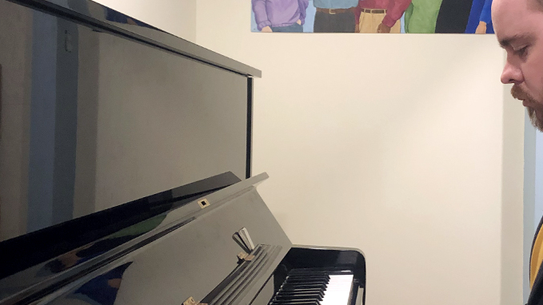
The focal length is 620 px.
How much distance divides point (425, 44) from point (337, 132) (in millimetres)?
585

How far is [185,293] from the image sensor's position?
1.11 m

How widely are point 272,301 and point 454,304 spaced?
5.44ft

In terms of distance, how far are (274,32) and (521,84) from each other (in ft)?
6.66

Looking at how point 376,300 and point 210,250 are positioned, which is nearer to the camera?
point 210,250

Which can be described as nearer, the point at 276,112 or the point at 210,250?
the point at 210,250

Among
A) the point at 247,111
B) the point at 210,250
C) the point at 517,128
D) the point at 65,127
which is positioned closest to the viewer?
the point at 65,127

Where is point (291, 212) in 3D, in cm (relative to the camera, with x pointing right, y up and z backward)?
(10, -30, -301)

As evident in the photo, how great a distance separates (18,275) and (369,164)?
2.34m

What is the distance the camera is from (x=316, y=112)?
299 centimetres

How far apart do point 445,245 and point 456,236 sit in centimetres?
7

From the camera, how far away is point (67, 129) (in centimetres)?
90

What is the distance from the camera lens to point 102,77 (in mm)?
1010

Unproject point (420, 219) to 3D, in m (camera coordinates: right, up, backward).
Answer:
(0.72, -0.32, -2.91)

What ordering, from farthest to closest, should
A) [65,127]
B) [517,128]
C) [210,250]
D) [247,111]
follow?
[517,128], [247,111], [210,250], [65,127]

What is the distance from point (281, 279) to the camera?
1736 mm

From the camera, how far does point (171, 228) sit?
1189 mm

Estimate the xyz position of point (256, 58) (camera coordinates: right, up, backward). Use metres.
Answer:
(-0.07, 0.45, -3.02)

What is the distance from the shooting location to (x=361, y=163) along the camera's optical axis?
9.69 feet

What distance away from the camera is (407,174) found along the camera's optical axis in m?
2.92

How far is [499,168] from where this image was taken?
113 inches

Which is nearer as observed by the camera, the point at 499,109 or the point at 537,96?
the point at 537,96

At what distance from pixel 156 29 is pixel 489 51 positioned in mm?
2090
